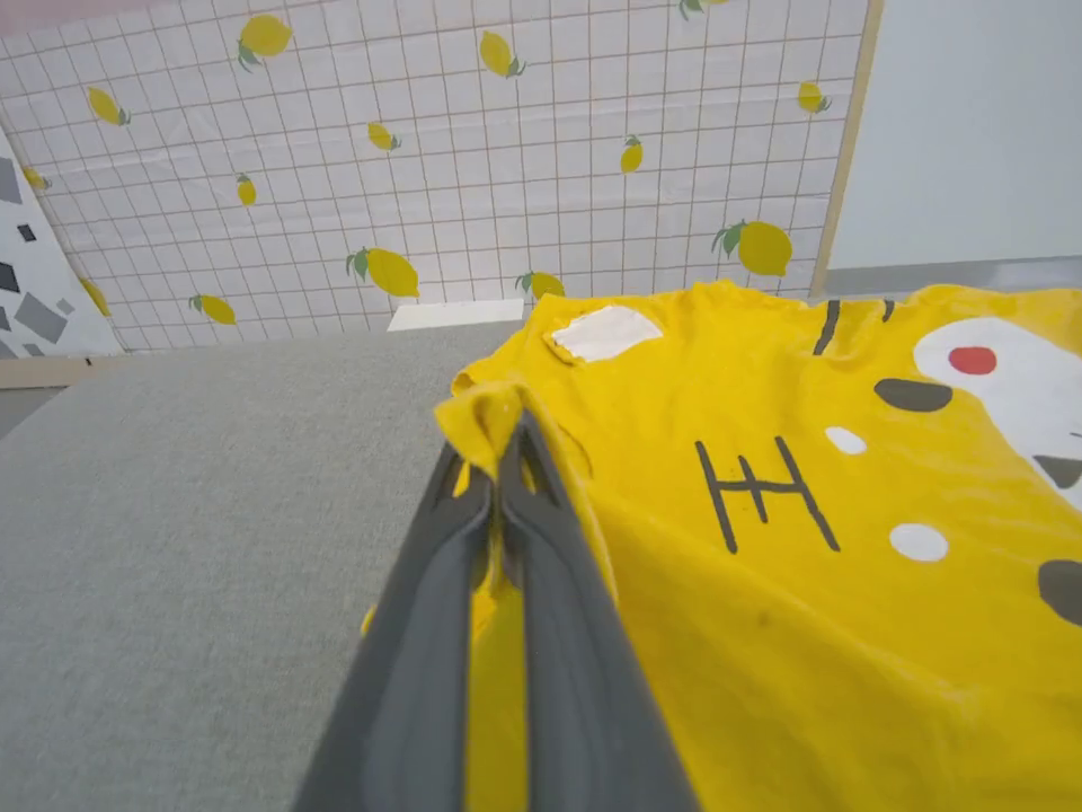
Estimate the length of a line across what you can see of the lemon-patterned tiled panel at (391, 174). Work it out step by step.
Real size ≈ 125.0 cm
Edges: (40, 174), (845, 174)
Size in pixels = 845 − 40 = 805 px
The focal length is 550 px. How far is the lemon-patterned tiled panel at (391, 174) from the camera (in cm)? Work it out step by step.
Depth = focal length × real size / size in pixels = 550 × 125.0 / 805 = 85.4 cm
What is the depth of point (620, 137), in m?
0.778
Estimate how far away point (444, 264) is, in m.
0.916
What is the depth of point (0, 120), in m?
0.836
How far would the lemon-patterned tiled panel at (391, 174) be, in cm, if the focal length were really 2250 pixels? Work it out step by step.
Depth = focal length × real size / size in pixels = 2250 × 125.0 / 805 = 349.4 cm
